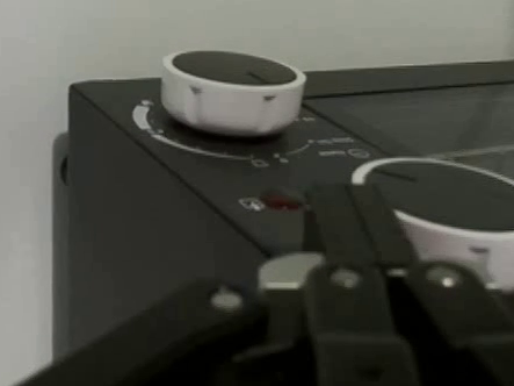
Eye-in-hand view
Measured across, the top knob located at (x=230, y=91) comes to 1.5 inches.
